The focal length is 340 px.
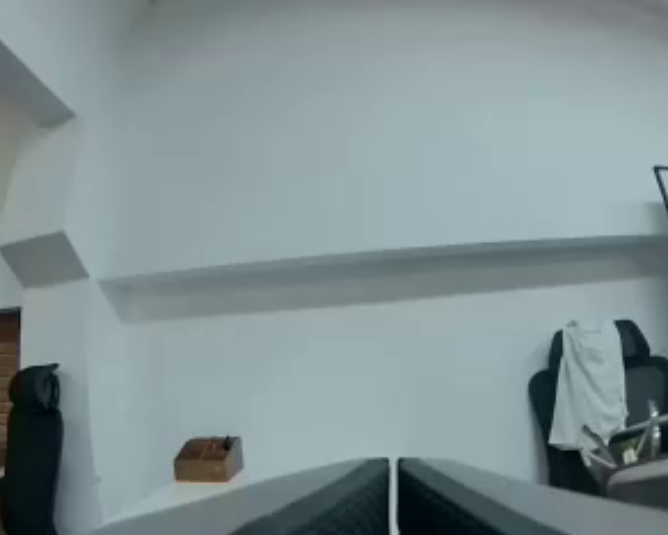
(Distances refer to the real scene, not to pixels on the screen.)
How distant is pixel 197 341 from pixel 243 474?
0.521 m

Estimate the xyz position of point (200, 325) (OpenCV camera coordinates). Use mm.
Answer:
(-522, 222, 1310)

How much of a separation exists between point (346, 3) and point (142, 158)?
1192 millimetres

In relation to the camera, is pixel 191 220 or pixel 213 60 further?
pixel 213 60

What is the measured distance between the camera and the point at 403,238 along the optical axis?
1142 millimetres

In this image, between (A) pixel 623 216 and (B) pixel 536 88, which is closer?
(A) pixel 623 216

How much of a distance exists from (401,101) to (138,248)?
3.786 ft

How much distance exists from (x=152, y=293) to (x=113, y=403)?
456 millimetres

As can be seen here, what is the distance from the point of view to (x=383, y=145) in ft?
4.071

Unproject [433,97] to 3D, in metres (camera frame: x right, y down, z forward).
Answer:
(0.386, -0.697, 1.282)

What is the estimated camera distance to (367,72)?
134.3cm

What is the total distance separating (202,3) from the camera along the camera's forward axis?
1.587m

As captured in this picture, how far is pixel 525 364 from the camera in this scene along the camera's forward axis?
3.762 ft

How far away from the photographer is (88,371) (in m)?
1.109

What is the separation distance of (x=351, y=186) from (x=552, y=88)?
3.385ft

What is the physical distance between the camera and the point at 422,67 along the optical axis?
4.361 feet

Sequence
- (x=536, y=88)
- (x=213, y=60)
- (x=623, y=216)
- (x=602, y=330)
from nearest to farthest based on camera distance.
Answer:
(x=602, y=330) → (x=623, y=216) → (x=536, y=88) → (x=213, y=60)

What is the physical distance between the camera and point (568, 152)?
116.5 cm

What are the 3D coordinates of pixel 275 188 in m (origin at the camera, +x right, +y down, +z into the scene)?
(-0.212, -0.284, 1.236)

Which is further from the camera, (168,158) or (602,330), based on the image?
(168,158)

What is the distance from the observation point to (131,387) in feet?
4.174

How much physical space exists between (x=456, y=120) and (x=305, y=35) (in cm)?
80.4

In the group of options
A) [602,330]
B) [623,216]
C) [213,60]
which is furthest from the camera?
[213,60]
